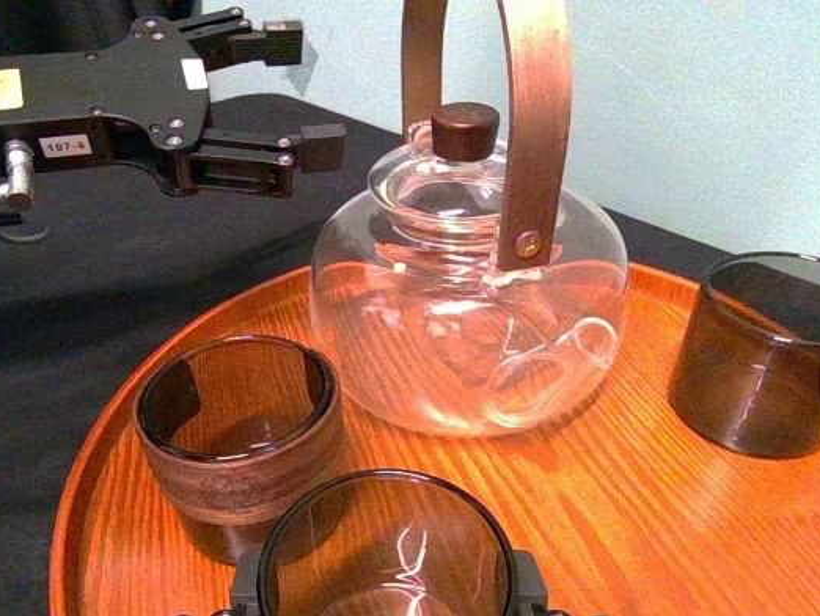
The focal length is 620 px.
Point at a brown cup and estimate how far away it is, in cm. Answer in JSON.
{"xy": [234, 434], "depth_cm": 26.7}
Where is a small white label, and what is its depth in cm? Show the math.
Location: (71, 146)
Edges: (42, 149), (90, 144)
Apparent span = sqrt((90 - 42)^2 + (149 - 144)^2) = 48 px
Physical span: about 1.9 cm
Distance from the camera = focal length * physical span / apparent span = 620 * 1.9 / 48 = 24.5 cm
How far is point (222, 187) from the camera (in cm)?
25.6
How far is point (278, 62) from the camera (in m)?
0.30
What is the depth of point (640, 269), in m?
0.34
